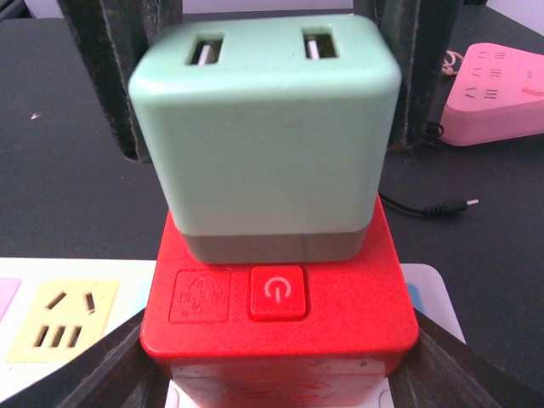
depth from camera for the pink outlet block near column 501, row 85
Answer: 26.2 centimetres
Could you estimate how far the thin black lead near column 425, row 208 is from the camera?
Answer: 21.4 centimetres
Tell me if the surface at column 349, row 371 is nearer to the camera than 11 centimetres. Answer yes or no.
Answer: Yes
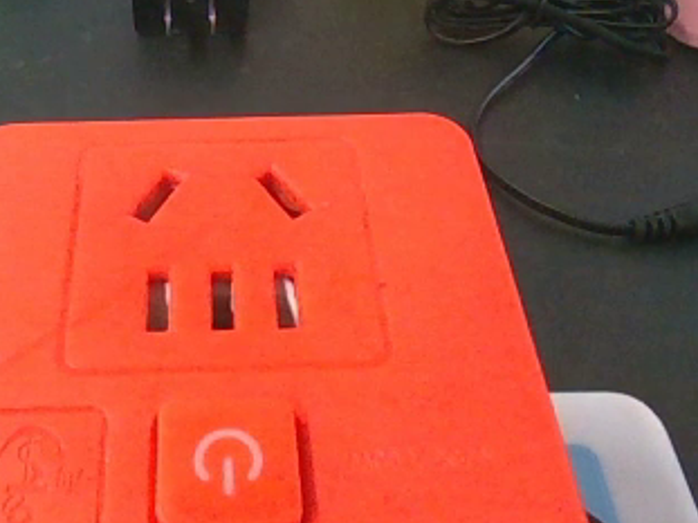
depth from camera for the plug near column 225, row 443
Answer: 7.4 centimetres
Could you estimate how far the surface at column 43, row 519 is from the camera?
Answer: 7.0 centimetres
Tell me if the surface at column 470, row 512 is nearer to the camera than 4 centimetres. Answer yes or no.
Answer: No
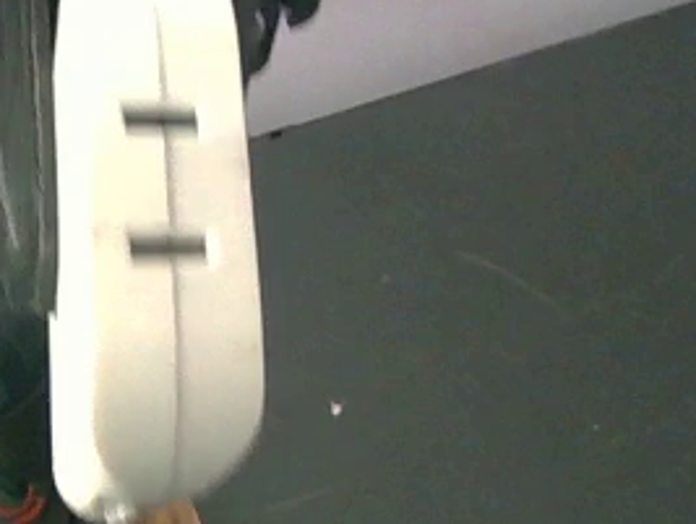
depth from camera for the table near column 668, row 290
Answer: 50.6 centimetres
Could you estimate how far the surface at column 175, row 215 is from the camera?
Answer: 9.3 centimetres
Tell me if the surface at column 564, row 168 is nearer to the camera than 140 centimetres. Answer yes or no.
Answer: Yes
